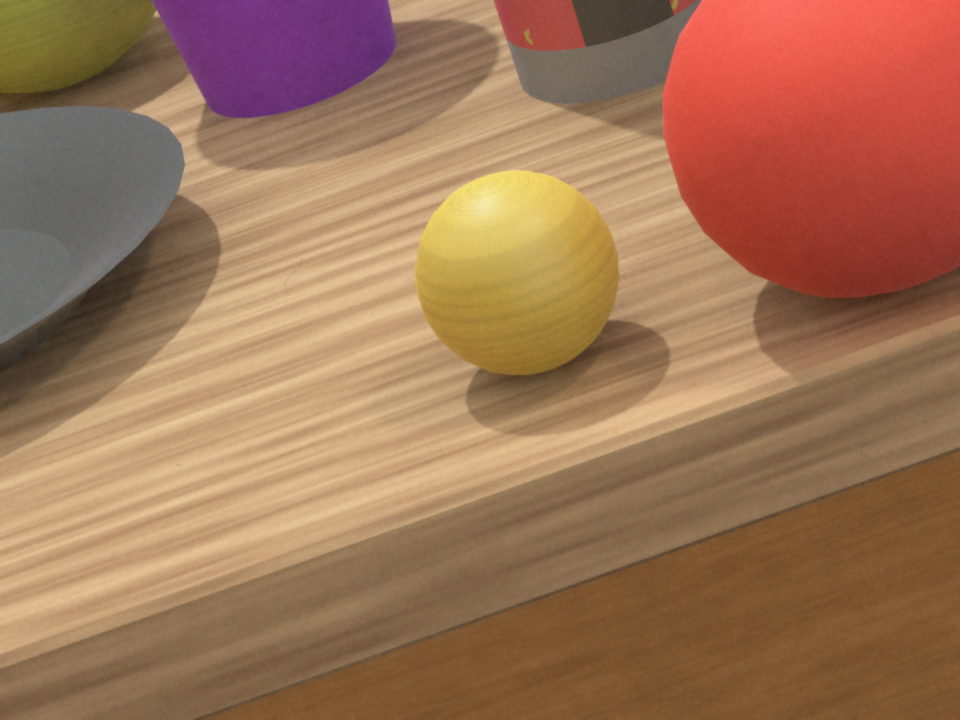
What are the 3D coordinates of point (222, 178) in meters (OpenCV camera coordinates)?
(-0.067, -0.048, 0.770)

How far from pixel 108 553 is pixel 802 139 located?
0.550ft

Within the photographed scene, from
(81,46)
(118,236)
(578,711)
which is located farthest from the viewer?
(578,711)

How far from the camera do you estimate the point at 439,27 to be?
81.9cm

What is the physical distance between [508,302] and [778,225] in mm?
58

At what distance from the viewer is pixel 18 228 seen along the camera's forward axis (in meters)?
0.771

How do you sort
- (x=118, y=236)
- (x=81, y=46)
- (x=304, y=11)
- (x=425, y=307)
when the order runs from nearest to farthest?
(x=425, y=307), (x=118, y=236), (x=304, y=11), (x=81, y=46)

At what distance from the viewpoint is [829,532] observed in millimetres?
1570

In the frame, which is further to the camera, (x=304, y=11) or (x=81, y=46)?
(x=81, y=46)

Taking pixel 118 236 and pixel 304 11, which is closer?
pixel 118 236

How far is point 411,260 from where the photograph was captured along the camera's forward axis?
691 millimetres

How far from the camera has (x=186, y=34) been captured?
2.604ft

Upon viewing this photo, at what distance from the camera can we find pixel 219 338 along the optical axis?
0.685 metres

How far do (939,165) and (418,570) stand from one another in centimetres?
13.1

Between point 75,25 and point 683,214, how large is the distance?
0.238 meters

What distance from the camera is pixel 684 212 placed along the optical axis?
66.9 centimetres

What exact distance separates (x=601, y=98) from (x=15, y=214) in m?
0.159

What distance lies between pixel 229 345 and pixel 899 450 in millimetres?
166

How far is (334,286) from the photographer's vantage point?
2.267 ft

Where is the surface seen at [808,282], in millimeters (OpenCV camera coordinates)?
(66, -15, 588)

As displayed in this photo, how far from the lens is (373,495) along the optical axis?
59.7 cm

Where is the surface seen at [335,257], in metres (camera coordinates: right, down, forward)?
(-0.035, -0.025, 0.705)
